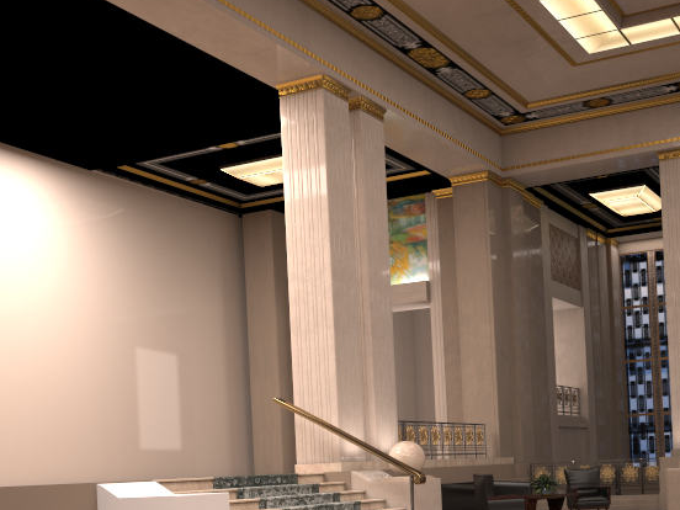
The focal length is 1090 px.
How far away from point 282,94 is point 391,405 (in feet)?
15.2

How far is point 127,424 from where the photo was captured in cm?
1935

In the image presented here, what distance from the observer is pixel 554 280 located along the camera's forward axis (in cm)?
2333

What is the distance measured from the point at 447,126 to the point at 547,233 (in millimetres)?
5191

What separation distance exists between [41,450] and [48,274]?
2.89 meters

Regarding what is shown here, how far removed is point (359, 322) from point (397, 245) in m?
6.28

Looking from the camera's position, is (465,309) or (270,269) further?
(270,269)

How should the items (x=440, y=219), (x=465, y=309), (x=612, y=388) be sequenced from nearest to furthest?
(x=465, y=309) → (x=440, y=219) → (x=612, y=388)

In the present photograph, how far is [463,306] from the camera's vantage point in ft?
66.3

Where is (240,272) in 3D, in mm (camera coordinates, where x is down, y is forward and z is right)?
(395, 23062, -2045)

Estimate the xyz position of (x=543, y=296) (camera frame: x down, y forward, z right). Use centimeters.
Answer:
(82, 2236, 419)

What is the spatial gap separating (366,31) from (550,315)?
28.1 feet

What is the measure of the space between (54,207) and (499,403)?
836 centimetres

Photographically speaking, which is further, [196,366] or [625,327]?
[625,327]

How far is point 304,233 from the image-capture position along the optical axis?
50.3 ft

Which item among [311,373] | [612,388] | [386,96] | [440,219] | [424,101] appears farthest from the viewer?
[612,388]

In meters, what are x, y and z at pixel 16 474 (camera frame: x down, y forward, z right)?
(3.42, 17.00, -5.04)

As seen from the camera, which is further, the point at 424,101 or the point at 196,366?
the point at 196,366

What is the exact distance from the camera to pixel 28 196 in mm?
18320

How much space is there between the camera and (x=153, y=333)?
66.8 feet

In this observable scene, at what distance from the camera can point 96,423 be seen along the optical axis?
18705 millimetres

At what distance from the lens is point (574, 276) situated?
2456cm

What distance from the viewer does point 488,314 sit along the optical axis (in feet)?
65.4
